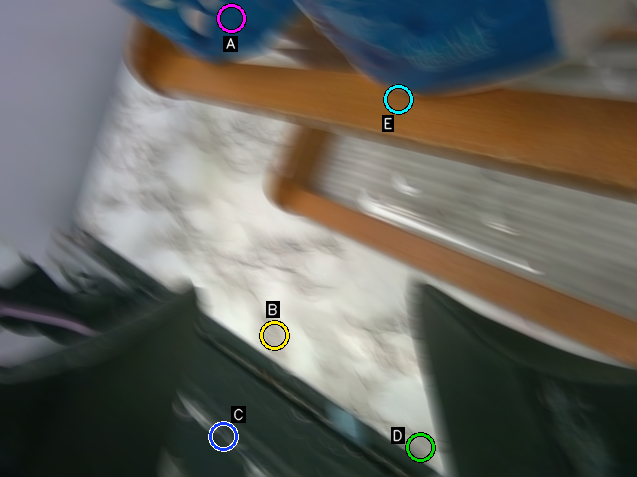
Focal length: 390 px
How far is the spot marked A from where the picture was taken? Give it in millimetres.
153 mm
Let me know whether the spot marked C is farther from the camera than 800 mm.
No
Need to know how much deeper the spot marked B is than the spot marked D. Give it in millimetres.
94 mm
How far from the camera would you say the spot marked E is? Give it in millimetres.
119 mm
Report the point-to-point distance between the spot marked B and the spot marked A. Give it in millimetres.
258 mm
